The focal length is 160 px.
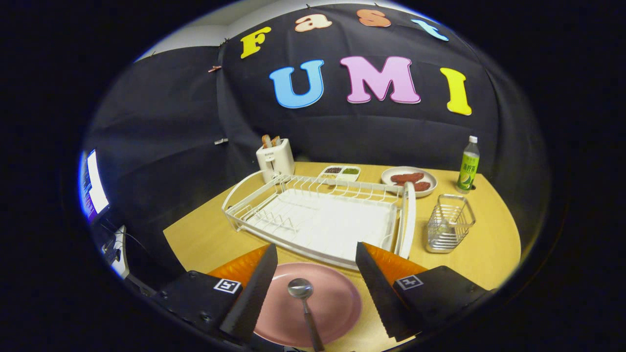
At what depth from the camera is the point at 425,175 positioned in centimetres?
49.5

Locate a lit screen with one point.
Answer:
(93, 186)

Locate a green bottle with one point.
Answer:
(468, 166)

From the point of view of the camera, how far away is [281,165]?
595mm

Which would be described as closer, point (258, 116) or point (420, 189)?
point (420, 189)

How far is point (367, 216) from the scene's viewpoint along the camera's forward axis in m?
0.375

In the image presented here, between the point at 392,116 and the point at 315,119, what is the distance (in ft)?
1.206

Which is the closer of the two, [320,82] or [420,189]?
[420,189]

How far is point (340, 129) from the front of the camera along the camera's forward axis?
0.715m

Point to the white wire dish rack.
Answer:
[318,214]

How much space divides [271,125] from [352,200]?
66.9cm

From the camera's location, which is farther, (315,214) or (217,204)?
(217,204)

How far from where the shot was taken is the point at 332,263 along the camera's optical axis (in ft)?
0.826

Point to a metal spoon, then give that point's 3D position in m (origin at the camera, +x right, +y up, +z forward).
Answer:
(303, 295), at (-0.020, -0.194, 0.181)

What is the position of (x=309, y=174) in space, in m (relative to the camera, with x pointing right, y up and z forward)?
(-0.034, 0.041, 0.691)

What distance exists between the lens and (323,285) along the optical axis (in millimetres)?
202

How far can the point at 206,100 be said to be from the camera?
2.238 feet

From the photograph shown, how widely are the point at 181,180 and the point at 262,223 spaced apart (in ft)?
2.234

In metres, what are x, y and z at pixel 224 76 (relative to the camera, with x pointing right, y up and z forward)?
(-0.617, 0.809, 0.686)

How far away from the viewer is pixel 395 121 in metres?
0.605

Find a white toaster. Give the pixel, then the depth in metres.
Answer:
[274,159], 0.575 metres

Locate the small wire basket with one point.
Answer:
(449, 222)

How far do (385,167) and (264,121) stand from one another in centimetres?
70.0
